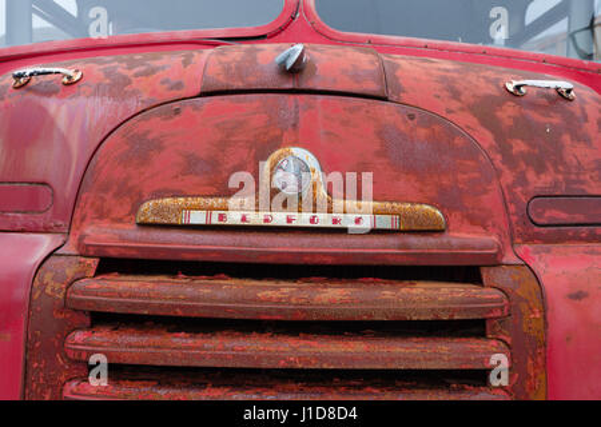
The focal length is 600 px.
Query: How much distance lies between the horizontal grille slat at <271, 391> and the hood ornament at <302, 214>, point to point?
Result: 28.8cm.
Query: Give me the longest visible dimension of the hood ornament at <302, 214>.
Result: 49.9cm.
